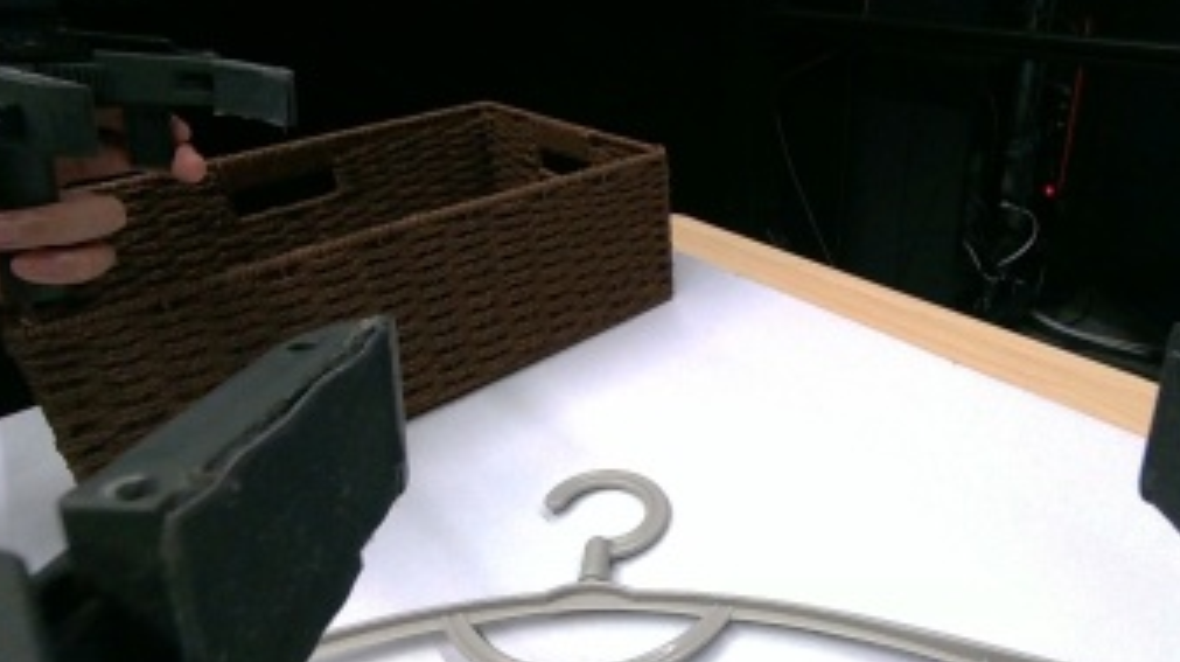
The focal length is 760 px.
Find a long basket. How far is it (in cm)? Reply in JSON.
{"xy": [393, 239], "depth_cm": 42.8}
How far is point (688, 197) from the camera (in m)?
1.51
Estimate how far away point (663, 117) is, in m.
1.40
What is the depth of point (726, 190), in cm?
157.5
